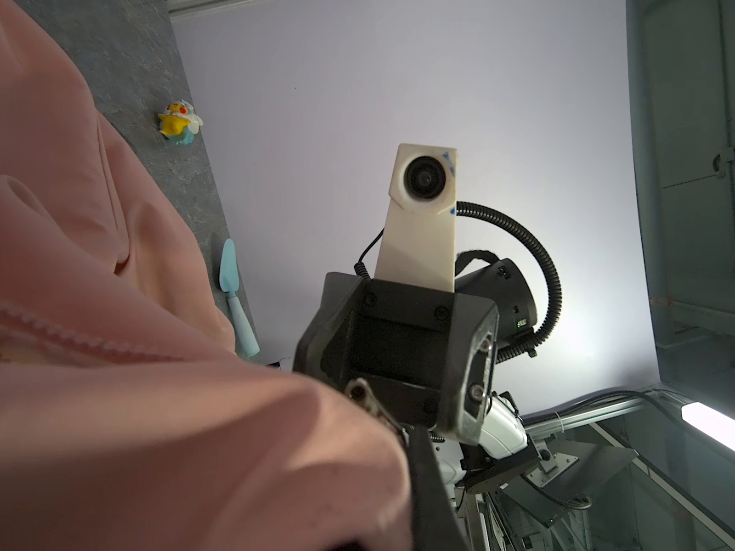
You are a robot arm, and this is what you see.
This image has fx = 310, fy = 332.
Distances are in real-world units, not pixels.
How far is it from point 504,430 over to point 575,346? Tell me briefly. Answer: Approximately 491 millimetres.
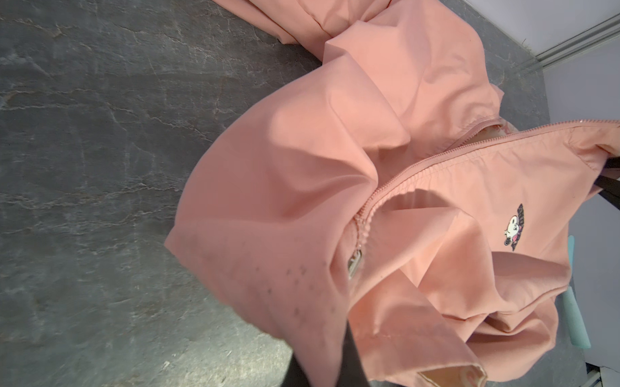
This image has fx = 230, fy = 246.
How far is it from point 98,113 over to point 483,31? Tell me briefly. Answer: Approximately 634 millimetres.
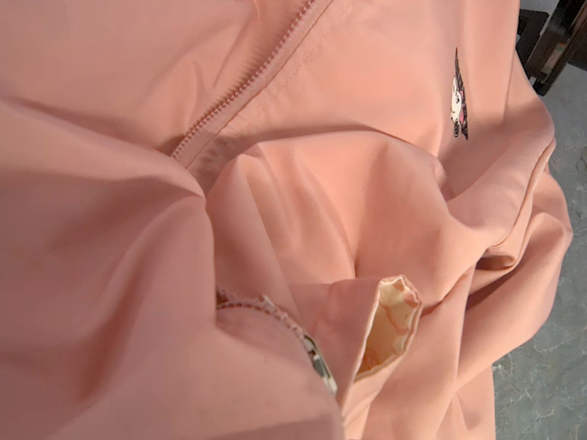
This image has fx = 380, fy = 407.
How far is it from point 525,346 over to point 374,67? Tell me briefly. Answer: Approximately 296 millimetres.
